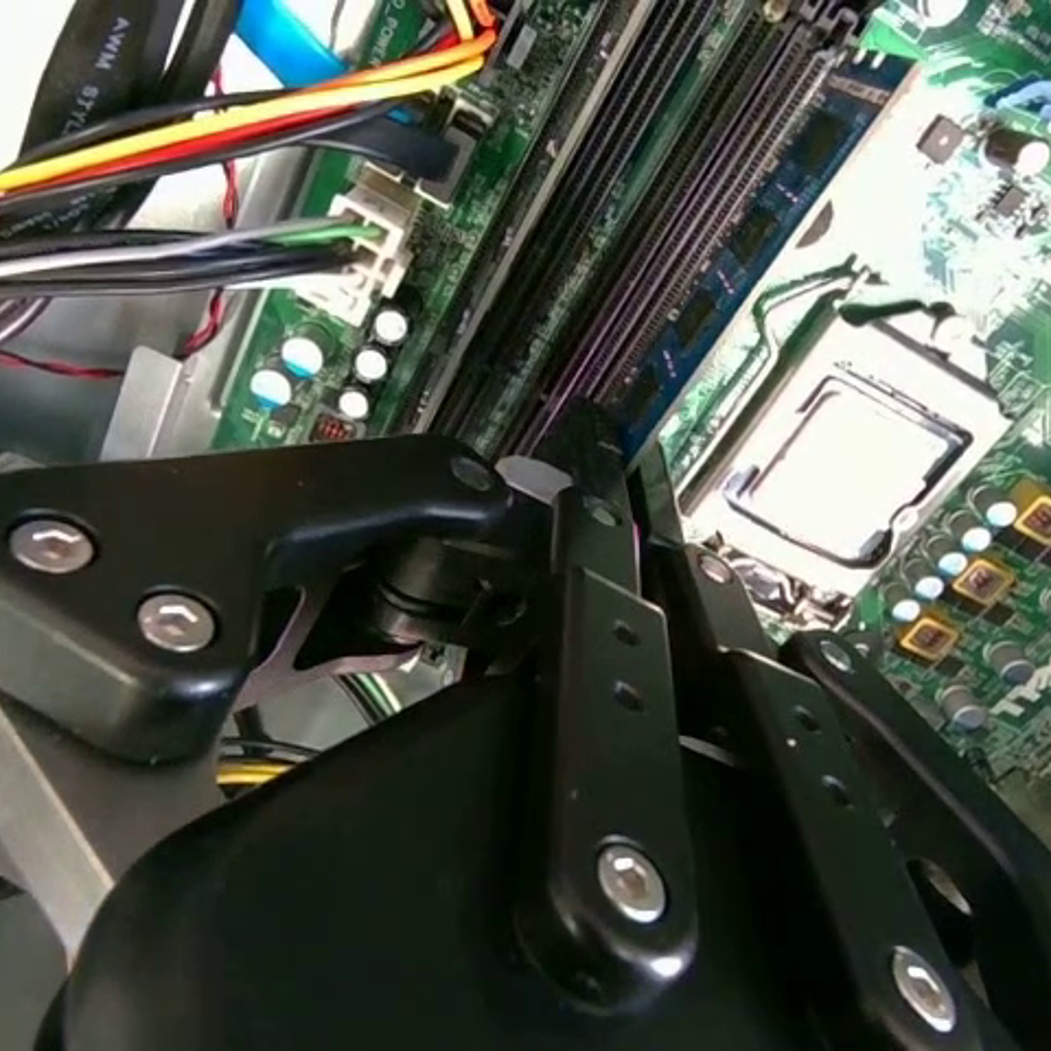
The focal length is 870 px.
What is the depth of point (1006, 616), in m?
0.20
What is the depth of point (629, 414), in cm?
16.2
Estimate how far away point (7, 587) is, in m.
0.07
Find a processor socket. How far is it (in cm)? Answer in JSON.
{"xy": [870, 421], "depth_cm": 17.3}
